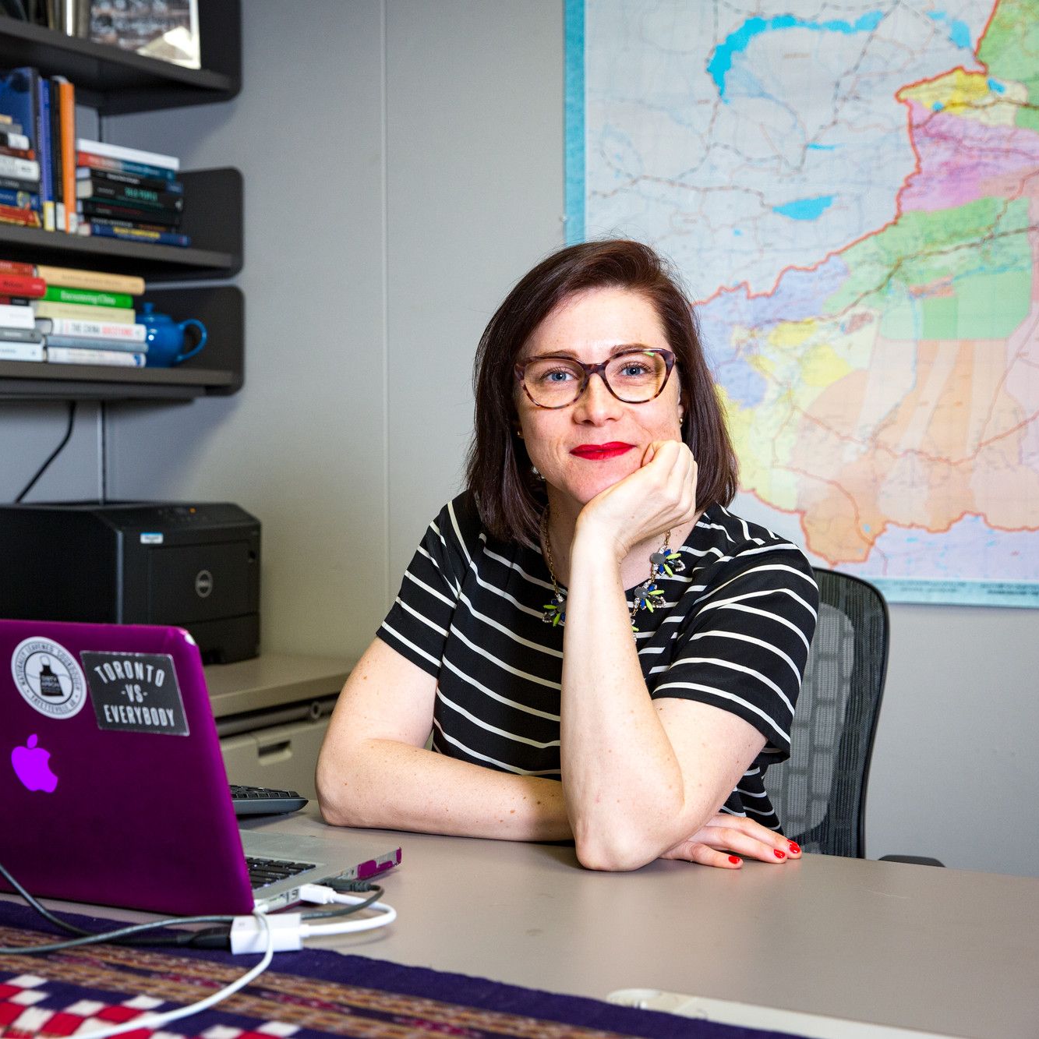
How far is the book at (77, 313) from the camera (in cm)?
266.8
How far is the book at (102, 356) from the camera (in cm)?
269.7
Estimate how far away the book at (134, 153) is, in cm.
274.4
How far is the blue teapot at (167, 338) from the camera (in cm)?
290.4
